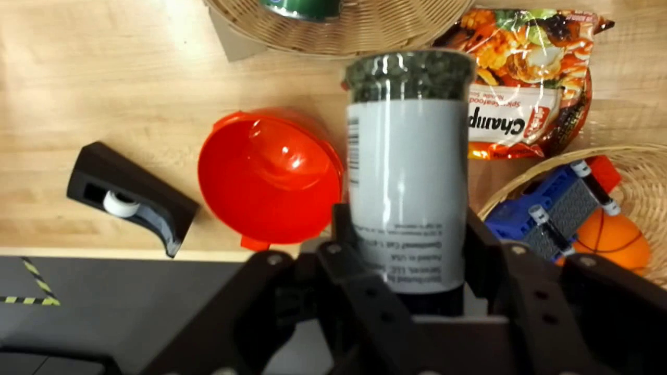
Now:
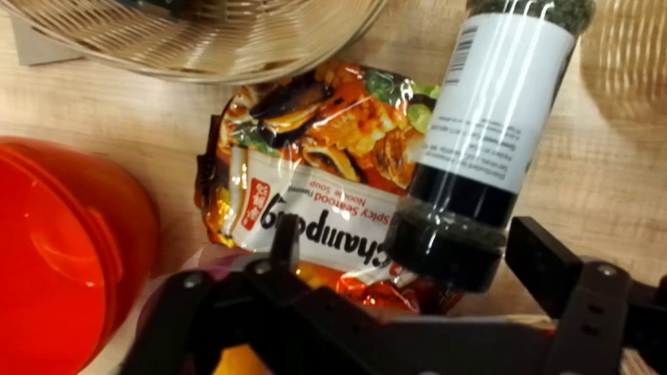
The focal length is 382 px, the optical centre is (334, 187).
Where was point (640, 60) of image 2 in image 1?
out of view
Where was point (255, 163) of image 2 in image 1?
hidden
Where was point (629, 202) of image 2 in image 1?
[652, 64]
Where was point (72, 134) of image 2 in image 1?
[266, 98]
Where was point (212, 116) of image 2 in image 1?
hidden
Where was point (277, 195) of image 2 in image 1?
hidden
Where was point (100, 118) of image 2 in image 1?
[283, 84]
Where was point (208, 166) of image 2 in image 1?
hidden
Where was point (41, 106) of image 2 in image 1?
[244, 85]
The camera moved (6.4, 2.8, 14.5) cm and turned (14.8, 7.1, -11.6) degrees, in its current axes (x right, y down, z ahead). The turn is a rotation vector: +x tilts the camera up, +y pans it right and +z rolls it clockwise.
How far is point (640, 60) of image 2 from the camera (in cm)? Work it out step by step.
In image 1: out of view, so can't triangulate
Estimated depth ≈ 20.4 cm
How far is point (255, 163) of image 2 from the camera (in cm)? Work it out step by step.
In image 1: hidden, so can't triangulate
Estimated depth ≈ 20.4 cm
